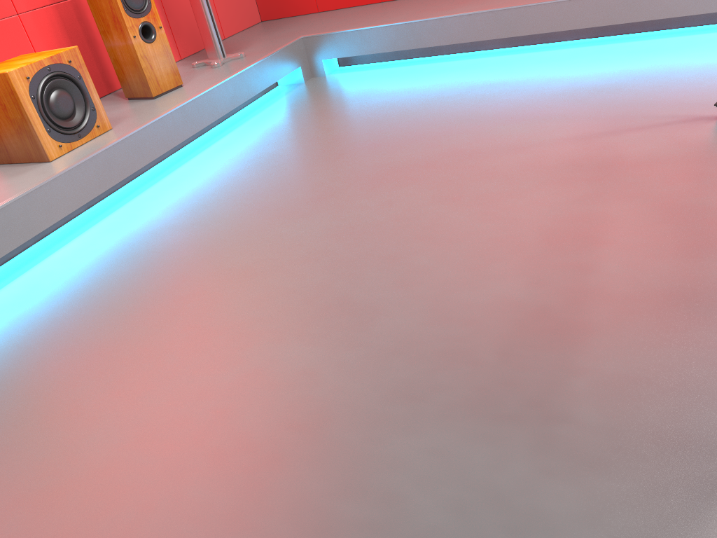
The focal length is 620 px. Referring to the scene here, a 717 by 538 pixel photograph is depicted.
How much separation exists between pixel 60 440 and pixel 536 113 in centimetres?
205

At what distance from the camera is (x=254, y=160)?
276 centimetres

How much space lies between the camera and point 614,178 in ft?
6.21

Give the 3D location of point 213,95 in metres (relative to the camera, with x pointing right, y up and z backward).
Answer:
(-0.72, 0.85, -3.06)

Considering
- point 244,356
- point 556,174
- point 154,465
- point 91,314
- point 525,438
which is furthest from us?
point 556,174

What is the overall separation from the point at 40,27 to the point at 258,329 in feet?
7.87

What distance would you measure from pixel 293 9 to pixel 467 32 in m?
1.71

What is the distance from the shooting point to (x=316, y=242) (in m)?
1.95

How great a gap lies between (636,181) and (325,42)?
7.86 feet

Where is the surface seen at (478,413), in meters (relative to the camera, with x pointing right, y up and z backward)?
(0.23, -0.28, -1.19)

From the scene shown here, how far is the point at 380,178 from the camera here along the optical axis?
228 centimetres

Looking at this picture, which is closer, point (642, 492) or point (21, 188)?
point (642, 492)

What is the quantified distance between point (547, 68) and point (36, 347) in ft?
8.27

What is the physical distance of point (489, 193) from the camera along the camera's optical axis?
1.99m

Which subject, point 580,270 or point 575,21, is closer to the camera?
point 580,270

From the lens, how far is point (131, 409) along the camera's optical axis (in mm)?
1426

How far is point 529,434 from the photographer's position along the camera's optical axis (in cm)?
112

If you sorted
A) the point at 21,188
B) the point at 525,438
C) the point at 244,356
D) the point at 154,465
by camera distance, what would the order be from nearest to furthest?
the point at 525,438 → the point at 154,465 → the point at 244,356 → the point at 21,188

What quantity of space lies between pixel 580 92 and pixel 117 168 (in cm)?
195

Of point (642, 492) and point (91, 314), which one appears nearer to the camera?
point (642, 492)

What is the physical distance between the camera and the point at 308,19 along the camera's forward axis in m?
4.32

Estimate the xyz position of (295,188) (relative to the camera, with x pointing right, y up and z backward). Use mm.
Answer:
(-242, 309, -2372)

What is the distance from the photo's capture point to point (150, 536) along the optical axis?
1104 mm
